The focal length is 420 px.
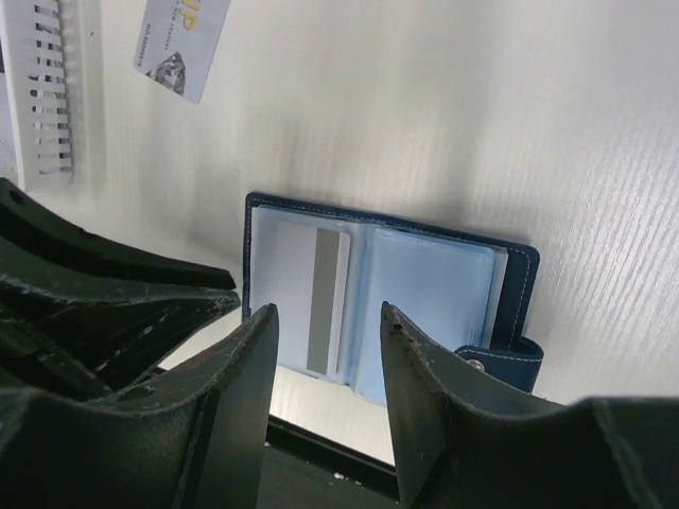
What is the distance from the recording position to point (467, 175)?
0.194m

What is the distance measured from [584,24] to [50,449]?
0.208m

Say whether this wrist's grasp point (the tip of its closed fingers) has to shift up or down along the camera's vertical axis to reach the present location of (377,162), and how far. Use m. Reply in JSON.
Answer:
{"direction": "up", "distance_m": 0.068}

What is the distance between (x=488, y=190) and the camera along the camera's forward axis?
0.629 feet

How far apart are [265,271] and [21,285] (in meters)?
0.115

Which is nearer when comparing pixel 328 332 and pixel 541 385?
pixel 541 385

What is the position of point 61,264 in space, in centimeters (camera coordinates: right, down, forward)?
(-12.7, 0.3, 18.7)

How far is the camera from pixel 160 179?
265 millimetres

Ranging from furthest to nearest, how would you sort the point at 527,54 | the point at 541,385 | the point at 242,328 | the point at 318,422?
the point at 318,422
the point at 541,385
the point at 527,54
the point at 242,328

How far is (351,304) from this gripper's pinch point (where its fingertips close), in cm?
7.3

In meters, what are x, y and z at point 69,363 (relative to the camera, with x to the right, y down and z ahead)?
(-0.119, 0.046, 0.181)

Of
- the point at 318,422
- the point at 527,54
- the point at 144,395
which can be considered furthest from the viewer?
the point at 318,422

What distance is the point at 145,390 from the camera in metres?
0.074

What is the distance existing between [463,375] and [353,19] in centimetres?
17.9

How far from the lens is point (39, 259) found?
167mm

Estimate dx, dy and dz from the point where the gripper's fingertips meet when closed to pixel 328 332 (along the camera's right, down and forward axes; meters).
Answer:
(-0.002, 0.021, 0.082)

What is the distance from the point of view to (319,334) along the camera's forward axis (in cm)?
23.4

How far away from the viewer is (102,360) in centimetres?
19.9

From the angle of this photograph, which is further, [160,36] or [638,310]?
[160,36]

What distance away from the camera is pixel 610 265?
0.180 metres

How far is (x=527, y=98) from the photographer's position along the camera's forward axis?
17.7cm

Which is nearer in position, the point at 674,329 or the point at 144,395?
the point at 144,395

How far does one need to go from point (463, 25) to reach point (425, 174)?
66mm

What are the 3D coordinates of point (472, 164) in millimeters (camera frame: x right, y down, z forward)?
(62, -43, 192)

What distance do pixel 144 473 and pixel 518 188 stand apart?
181 millimetres

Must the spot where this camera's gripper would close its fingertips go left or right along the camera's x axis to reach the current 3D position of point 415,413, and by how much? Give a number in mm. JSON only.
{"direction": "right", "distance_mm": 20}

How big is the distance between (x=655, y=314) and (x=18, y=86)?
0.354 m
